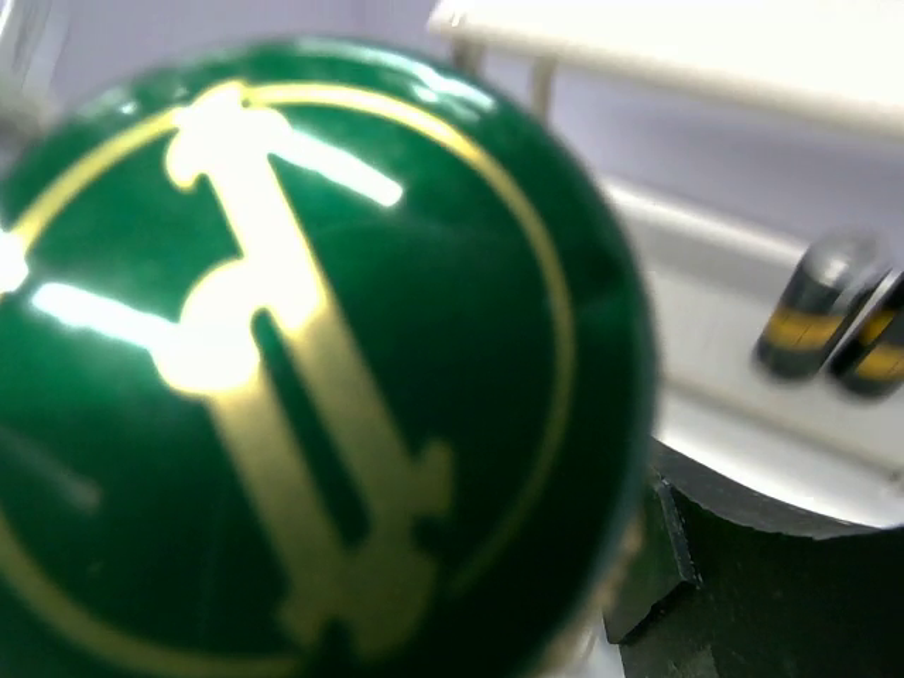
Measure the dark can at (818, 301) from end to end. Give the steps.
Physical size ≈ 13.8 cm
Edge pixels: (770, 370), (864, 236)
Apparent size = √((864 − 770)² + (370 − 236)²) = 164 px
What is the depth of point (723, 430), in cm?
56.6
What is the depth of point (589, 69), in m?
0.350
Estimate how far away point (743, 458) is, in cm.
54.8
